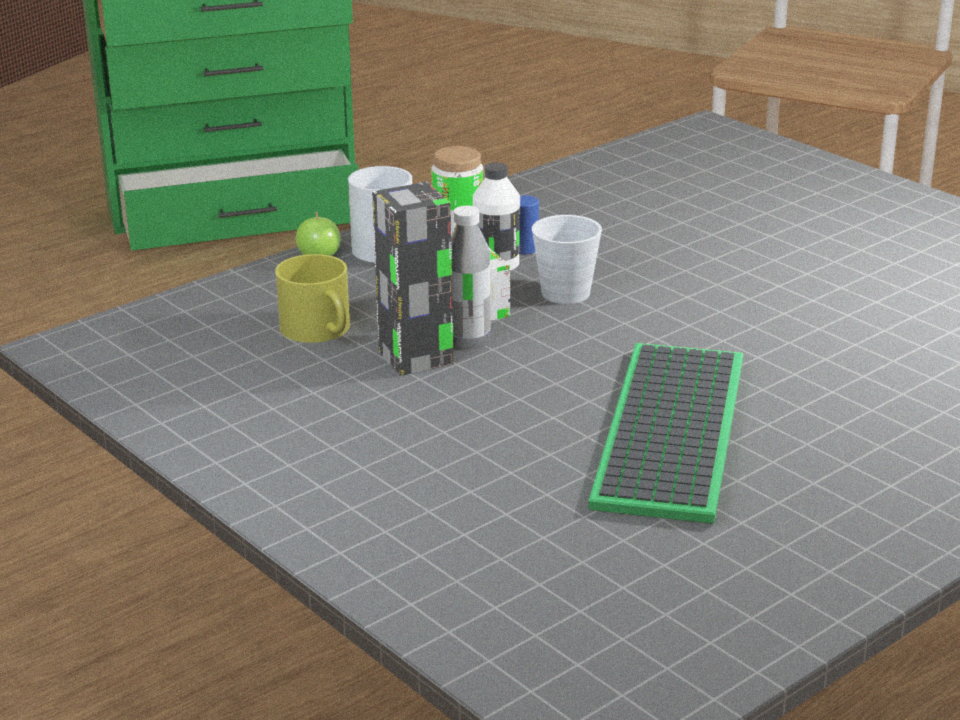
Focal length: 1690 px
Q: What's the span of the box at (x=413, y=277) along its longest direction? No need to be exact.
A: 0.2 meters
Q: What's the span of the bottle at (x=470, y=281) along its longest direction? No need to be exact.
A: 0.2 meters
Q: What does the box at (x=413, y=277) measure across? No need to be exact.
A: 0.1 meters
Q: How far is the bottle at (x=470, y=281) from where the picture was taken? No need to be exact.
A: 2.0 meters
